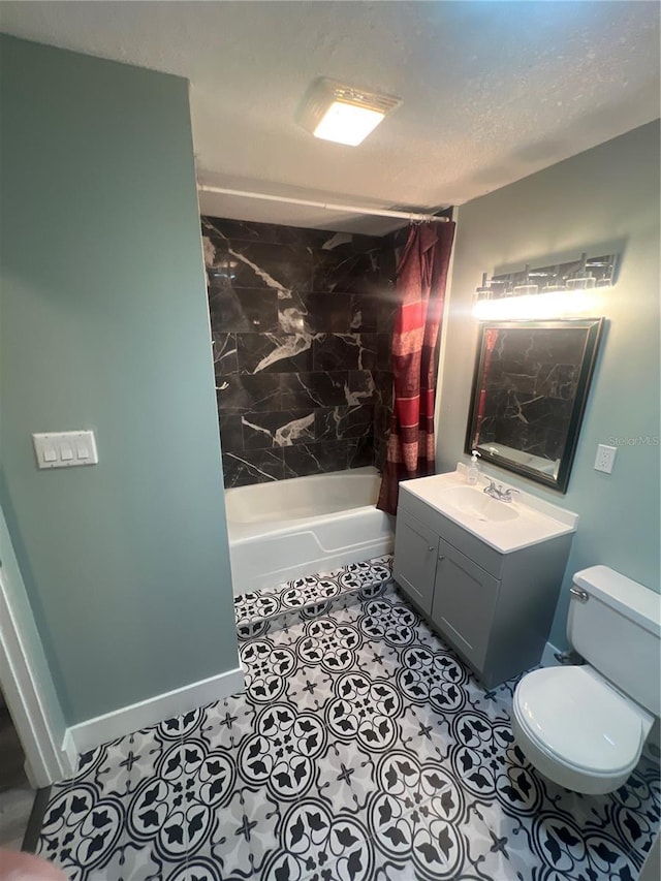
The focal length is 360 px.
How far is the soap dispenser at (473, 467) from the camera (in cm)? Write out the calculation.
Endpoints: (473, 449), (473, 485)
True size ≈ 20.9 cm
Size in pixels = 485 − 449 = 36 px
Distance = focal length × true size ÷ size in pixels = 360 × 20.9 ÷ 36 = 209.0 cm
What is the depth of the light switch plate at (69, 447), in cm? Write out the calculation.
Endpoints: (34, 451), (96, 446)
True size ≈ 19.7 cm
Size in pixels = √((96 − 34)² + (451 − 446)²) = 62 px
Distance = focal length × true size ÷ size in pixels = 360 × 19.7 ÷ 62 = 114.4 cm
